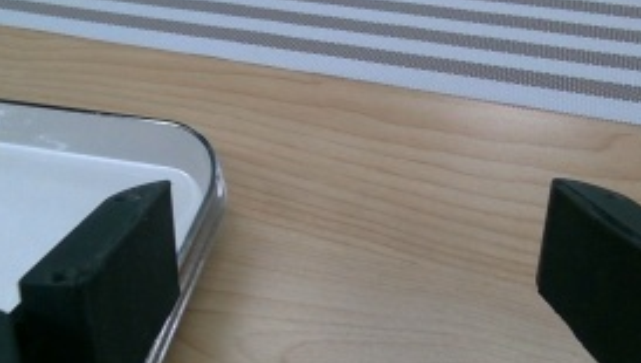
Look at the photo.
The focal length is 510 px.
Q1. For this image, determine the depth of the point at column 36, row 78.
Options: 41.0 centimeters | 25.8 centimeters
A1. 25.8 centimeters

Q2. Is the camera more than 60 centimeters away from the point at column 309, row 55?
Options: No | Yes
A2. No

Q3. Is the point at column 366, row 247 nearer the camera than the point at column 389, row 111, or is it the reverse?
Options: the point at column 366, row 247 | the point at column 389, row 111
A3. the point at column 366, row 247

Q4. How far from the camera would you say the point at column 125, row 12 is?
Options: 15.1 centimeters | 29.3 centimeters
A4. 29.3 centimeters

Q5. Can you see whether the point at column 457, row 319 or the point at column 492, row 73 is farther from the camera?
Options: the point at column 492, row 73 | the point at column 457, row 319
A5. the point at column 492, row 73

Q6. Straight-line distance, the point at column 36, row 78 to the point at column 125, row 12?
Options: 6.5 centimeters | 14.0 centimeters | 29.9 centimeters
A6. 6.5 centimeters

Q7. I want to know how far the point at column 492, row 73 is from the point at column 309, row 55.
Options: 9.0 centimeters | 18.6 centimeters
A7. 9.0 centimeters

